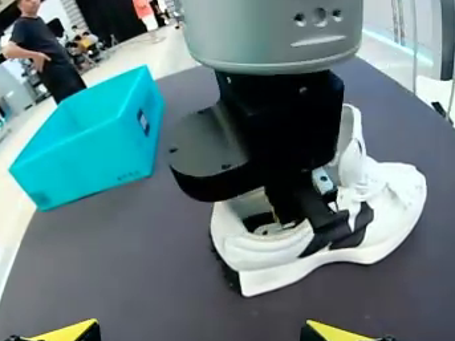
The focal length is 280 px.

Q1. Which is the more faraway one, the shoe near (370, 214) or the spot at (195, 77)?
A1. the spot at (195, 77)

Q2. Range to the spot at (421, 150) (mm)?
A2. approximately 420 millimetres

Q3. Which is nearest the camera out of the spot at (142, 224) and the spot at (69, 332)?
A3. the spot at (69, 332)

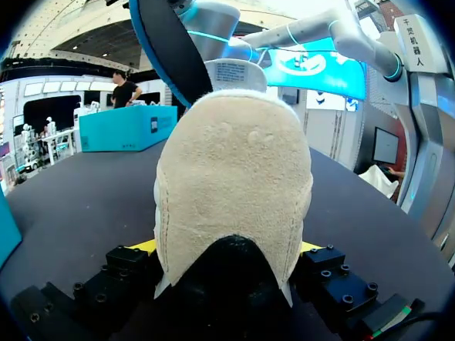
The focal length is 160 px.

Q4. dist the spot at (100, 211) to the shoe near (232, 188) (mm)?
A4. approximately 204 millimetres

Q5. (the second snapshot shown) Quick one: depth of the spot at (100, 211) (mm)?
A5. approximately 163 millimetres

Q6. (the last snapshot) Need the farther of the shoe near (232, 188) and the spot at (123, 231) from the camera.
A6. the spot at (123, 231)

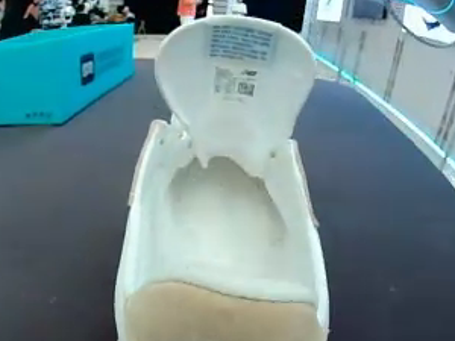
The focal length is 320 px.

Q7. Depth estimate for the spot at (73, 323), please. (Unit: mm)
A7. approximately 169 millimetres

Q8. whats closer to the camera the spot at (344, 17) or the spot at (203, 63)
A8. the spot at (203, 63)

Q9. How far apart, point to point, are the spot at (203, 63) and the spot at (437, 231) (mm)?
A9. approximately 329 millimetres

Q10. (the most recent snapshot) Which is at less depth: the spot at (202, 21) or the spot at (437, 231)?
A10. the spot at (202, 21)

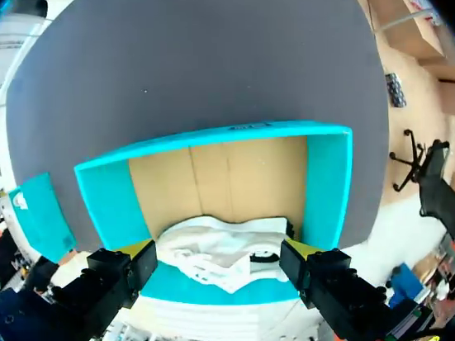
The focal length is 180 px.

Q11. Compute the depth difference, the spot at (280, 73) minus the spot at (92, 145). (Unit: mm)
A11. approximately -63 millimetres

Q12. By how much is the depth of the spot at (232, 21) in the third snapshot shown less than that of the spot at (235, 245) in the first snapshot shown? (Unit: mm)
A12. 124 millimetres

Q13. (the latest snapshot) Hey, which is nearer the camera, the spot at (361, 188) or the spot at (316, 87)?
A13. the spot at (316, 87)

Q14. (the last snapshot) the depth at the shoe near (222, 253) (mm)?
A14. approximately 265 millimetres

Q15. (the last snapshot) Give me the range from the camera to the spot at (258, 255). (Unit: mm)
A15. approximately 314 millimetres

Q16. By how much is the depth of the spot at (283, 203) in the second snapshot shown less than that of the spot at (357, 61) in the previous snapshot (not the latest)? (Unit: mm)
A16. 5479 millimetres

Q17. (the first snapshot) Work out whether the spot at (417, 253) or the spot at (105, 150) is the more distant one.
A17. the spot at (105, 150)

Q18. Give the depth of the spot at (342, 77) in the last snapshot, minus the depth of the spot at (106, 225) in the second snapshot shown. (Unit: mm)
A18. 108 millimetres

